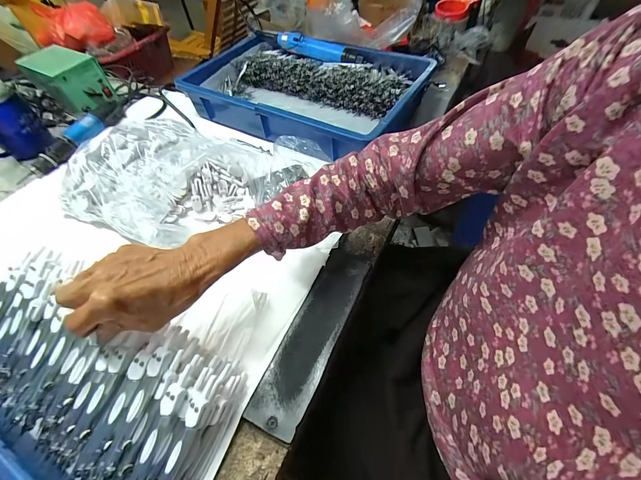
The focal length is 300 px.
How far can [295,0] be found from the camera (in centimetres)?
87.8

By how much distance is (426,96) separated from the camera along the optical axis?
2.020 feet

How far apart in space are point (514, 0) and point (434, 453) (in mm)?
893

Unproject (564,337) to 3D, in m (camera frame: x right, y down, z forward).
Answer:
(0.165, 0.066, 0.200)

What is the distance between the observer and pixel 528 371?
8.92 inches

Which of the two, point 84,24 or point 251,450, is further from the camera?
point 84,24

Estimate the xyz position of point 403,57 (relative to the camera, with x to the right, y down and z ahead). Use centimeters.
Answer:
(16.9, -37.1, 60.3)

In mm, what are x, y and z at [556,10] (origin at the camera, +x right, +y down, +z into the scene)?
(1568, -1524, 1967)

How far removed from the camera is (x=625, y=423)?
0.161 m

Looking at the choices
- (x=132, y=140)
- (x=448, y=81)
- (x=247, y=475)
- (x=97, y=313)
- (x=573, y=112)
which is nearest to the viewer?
(x=573, y=112)

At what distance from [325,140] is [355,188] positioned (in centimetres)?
20.0

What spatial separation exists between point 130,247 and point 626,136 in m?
0.350

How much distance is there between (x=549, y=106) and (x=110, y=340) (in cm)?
40.8

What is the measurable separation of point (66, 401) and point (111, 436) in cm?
5.8

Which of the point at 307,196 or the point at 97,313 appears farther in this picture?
the point at 307,196

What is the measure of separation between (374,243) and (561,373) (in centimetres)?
24.6

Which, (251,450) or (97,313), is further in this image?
(251,450)

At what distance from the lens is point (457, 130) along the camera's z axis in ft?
0.836

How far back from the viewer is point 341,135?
44.5 cm

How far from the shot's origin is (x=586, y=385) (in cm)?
17.9

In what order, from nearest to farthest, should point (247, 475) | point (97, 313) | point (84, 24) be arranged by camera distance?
point (97, 313) → point (247, 475) → point (84, 24)

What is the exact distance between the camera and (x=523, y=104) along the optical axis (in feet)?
0.727

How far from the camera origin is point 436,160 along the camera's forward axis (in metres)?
0.267
